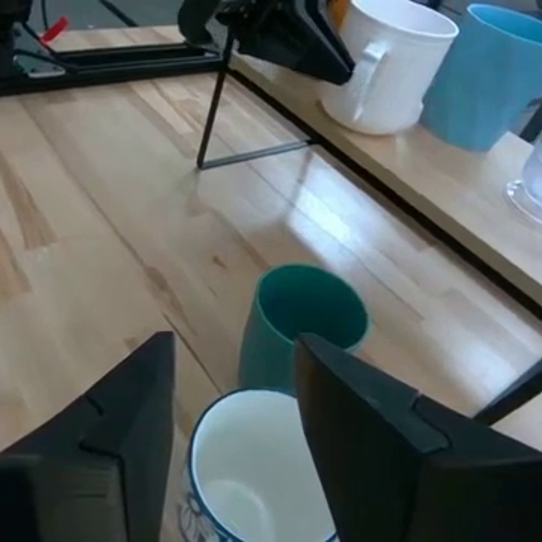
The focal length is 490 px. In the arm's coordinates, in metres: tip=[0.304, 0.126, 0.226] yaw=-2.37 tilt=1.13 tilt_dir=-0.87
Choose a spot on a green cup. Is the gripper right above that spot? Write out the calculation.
Green cup: at (304, 301)
Spot straight below the gripper: below the picture
Offset right in the picture: about 0.094 m
Offset up in the picture: about 0.175 m
Picture right, in the arm's axes = (cos(yaw), sin(yaw)) = (cos(-2.37), sin(-2.37)) = (-0.717, -0.697)
Picture up, in the arm's axes = (-sin(yaw), cos(yaw)) = (0.697, -0.717)
Move = offset right * picture right + offset up * picture up = 0.094 * (-0.717, -0.697) + 0.175 * (0.697, -0.717) = (0.055, -0.191) m
Target = tip + move = (0.304, 0.126) + (0.055, -0.191) = (0.359, -0.065) m
Length of the move = sqrt(0.055^2 + (-0.191)^2) = 0.199 m
Lined up (within 0.02 m)? 0.199 >= 0.02, so no
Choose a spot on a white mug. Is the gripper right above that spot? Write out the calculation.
White mug: at (399, 36)
Spot straight below the gripper: below the picture
Offset right in the picture: about 0.140 m
Offset up in the picture: about 0.307 m
Picture right, in the arm's axes = (cos(yaw), sin(yaw)) = (cos(-2.37), sin(-2.37)) = (-0.717, -0.697)
Picture up, in the arm's axes = (-sin(yaw), cos(yaw)) = (0.697, -0.717)
Move = offset right * picture right + offset up * picture up = 0.140 * (-0.717, -0.697) + 0.307 * (0.697, -0.717) = (0.114, -0.318) m
Target = tip + move = (0.304, 0.126) + (0.114, -0.318) = (0.418, -0.192) m
Length of the move = sqrt(0.114^2 + (-0.318)^2) = 0.338 m
Lined up (within 0.02 m)? 0.338 >= 0.02, so no
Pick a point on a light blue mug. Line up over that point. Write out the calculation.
Light blue mug: at (509, 53)
Spot straight below the gripper: below the picture
Offset right in the picture: about 0.233 m
Offset up in the picture: about 0.314 m
Picture right, in the arm's axes = (cos(yaw), sin(yaw)) = (cos(-2.37), sin(-2.37)) = (-0.717, -0.697)
Picture up, in the arm's axes = (-sin(yaw), cos(yaw)) = (0.697, -0.717)
Move = offset right * picture right + offset up * picture up = 0.233 * (-0.717, -0.697) + 0.314 * (0.697, -0.717) = (0.052, -0.388) m
Target = tip + move = (0.304, 0.126) + (0.052, -0.388) = (0.356, -0.262) m
Length of the move = sqrt(0.052^2 + (-0.388)^2) = 0.391 m
Lined up already (within 0.02 m)? 0.391 >= 0.02, so no
